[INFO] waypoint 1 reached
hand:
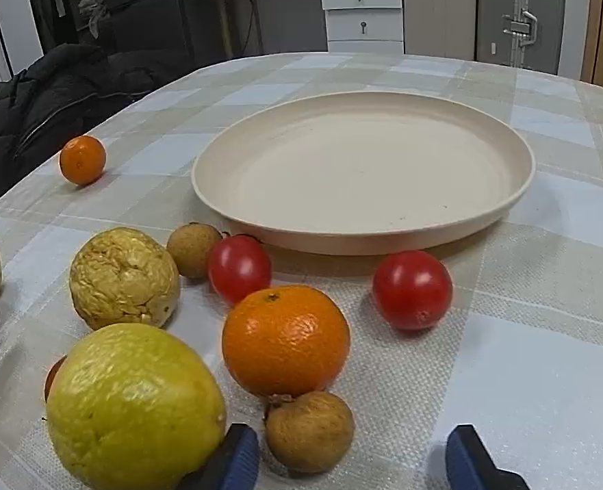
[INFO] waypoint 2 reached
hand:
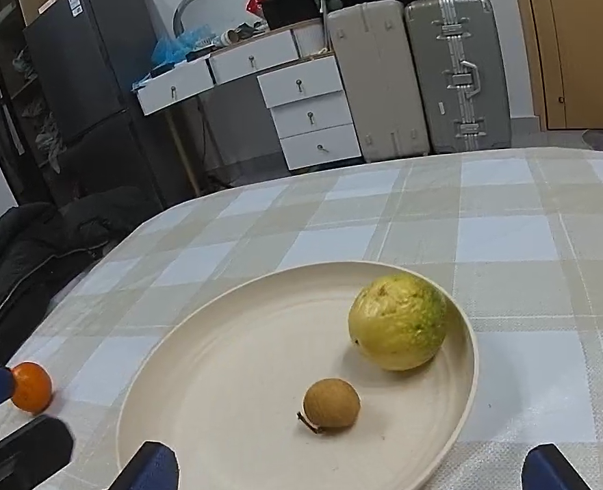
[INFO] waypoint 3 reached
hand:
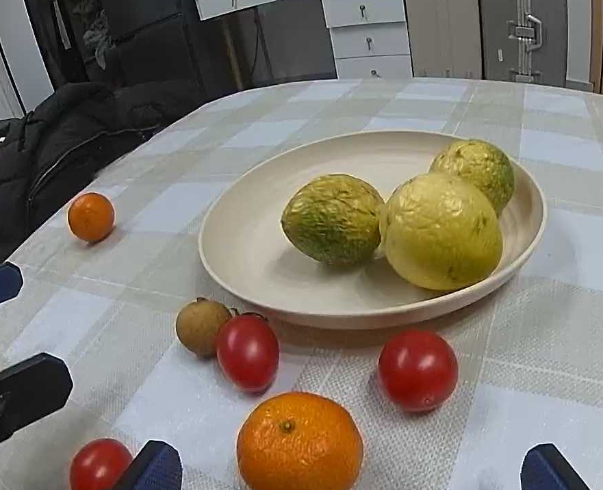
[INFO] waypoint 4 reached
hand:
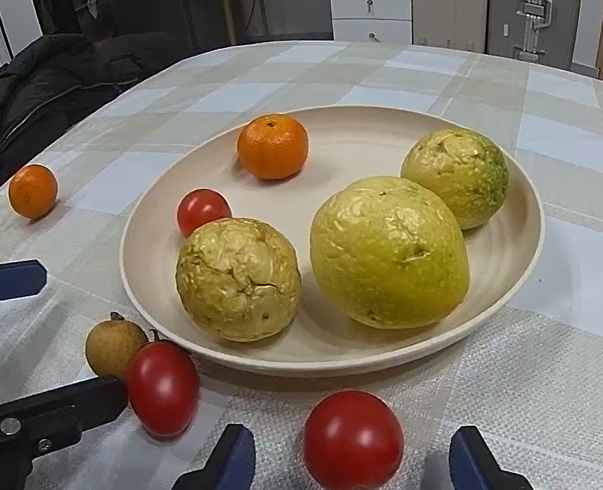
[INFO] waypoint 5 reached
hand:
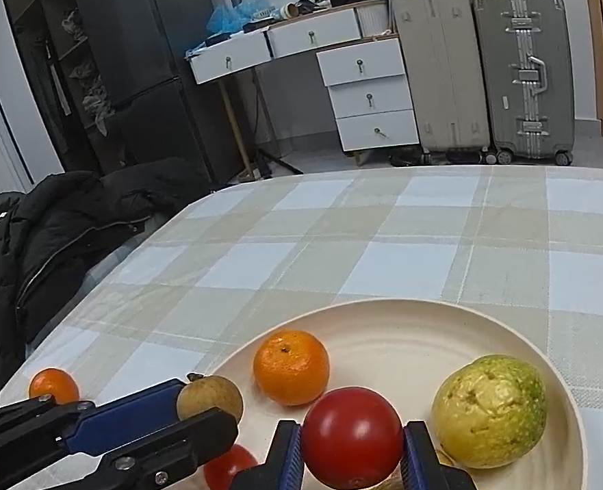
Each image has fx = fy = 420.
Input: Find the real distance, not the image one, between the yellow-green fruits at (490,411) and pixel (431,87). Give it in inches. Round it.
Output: 77 in
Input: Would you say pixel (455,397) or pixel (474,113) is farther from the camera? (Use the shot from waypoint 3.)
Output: pixel (474,113)
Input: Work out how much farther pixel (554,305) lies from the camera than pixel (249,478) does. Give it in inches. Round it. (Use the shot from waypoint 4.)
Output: 2 in
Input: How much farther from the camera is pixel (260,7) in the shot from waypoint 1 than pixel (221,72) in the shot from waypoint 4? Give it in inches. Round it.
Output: 87 in
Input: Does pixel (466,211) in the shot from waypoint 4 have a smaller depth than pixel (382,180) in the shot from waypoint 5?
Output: yep
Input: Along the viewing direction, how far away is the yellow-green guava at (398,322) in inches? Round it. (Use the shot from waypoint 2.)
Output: 7 in
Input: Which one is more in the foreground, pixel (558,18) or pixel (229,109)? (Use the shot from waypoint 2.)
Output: pixel (558,18)
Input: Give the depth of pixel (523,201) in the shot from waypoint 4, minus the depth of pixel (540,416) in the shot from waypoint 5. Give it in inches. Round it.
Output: 2 in
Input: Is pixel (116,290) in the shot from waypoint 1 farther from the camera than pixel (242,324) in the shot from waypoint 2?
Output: nope
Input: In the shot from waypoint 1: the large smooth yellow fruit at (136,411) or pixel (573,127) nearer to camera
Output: the large smooth yellow fruit at (136,411)
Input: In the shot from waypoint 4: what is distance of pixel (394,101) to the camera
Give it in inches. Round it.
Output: 13 in
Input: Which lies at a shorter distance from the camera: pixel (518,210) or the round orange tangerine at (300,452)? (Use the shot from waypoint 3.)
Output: the round orange tangerine at (300,452)
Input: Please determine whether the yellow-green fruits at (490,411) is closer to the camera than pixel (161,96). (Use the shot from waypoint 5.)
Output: yep
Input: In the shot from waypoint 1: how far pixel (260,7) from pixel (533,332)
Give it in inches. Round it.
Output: 123 in
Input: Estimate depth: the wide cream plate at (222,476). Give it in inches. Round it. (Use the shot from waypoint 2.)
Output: 7 in
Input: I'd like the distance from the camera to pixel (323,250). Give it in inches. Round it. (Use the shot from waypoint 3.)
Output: 8 in
